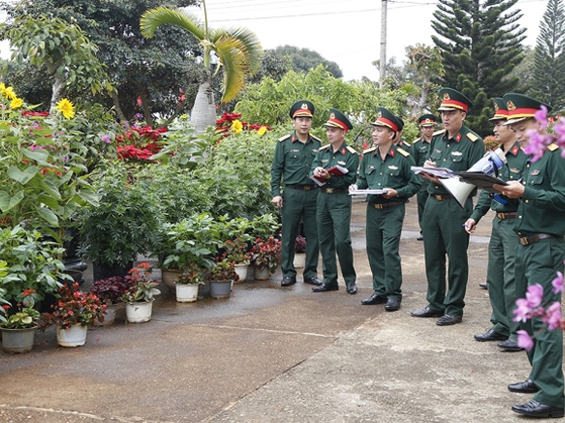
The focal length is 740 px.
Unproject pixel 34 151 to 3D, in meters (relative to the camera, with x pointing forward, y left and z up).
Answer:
(5.60, 1.88, 0.45)

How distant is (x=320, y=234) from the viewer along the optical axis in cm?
767

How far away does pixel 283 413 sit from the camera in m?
4.07

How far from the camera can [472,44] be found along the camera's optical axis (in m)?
34.1

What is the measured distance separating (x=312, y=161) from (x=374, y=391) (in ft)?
12.3

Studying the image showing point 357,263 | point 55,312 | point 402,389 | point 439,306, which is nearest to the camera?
point 402,389

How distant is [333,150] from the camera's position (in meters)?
7.55

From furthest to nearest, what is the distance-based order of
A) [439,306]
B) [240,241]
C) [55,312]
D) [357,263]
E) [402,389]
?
[357,263] → [240,241] → [439,306] → [55,312] → [402,389]

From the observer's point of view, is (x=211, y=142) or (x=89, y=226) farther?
(x=211, y=142)

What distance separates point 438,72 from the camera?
1340 inches

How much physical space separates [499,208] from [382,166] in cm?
176

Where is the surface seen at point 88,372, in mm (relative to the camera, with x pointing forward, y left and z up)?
(4824, 1268, -1050)

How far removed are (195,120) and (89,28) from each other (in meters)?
12.8

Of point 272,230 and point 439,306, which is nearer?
point 439,306

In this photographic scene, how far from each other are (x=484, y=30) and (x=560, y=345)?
32.2 m

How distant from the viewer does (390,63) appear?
62000 millimetres

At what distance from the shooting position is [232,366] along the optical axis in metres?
4.95

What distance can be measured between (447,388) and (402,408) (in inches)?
19.1

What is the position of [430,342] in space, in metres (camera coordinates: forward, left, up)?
(5.61, -1.12, -1.00)

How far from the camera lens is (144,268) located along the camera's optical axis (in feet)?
20.7

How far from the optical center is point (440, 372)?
4.85 m

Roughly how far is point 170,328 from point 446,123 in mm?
2859

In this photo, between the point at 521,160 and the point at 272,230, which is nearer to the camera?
the point at 521,160
